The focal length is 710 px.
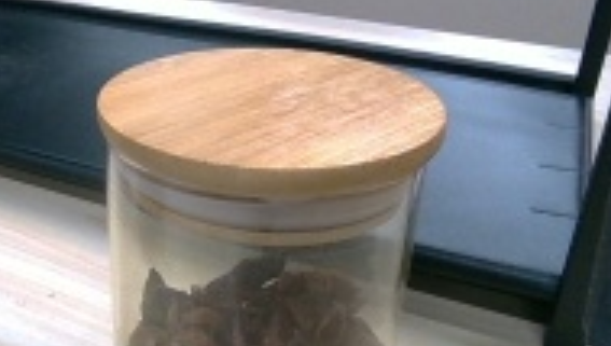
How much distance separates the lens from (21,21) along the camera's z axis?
0.44 metres

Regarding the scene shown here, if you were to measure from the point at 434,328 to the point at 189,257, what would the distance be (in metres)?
0.11

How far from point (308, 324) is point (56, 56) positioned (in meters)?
0.30

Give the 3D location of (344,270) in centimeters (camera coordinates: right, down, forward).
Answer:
(0.6, 1.7, 12.7)

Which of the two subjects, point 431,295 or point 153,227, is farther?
point 431,295

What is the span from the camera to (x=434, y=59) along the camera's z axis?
397mm

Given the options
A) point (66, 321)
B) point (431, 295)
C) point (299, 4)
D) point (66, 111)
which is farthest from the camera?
point (299, 4)

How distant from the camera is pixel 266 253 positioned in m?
0.12

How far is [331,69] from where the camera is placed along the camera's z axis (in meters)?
0.16

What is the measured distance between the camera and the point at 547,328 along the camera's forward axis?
215 millimetres

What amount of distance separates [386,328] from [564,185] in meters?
0.16

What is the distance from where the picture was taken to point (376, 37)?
1.610ft

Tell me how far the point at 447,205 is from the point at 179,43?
0.21 m

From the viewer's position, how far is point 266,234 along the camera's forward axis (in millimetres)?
118

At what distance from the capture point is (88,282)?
21.8 cm

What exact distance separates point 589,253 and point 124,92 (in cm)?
12.8

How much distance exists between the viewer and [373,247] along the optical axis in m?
0.13

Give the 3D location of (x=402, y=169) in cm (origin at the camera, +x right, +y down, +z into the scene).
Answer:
(1.6, -0.1, 12.1)

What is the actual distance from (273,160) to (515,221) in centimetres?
16.4

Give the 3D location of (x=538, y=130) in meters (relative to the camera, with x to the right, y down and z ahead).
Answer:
(0.101, -0.019, 0.332)

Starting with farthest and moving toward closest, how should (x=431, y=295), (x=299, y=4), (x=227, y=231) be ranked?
1. (x=299, y=4)
2. (x=431, y=295)
3. (x=227, y=231)
